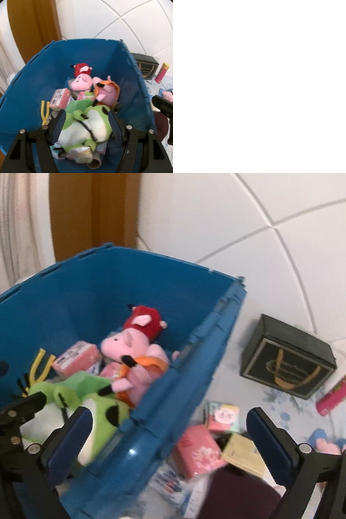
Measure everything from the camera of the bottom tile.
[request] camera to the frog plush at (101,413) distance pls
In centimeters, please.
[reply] Approx. 25.3 centimeters.
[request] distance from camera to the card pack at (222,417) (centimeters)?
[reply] Approx. 41.5 centimeters.
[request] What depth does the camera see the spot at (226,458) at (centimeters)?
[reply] Approx. 31.1 centimeters.
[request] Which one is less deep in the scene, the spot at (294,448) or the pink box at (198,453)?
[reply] The spot at (294,448).
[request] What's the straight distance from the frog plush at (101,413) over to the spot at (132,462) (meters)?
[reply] Approx. 0.149 meters.
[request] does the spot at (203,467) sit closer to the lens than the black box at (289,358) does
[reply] Yes.
